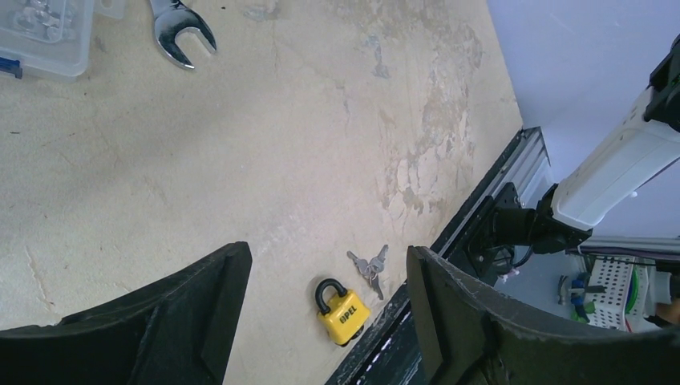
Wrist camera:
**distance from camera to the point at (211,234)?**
29.9cm

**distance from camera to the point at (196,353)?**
9.8cm

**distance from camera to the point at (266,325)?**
32.8cm

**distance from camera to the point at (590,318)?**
85.6cm

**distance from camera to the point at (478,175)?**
59.4cm

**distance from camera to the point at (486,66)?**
62.9cm

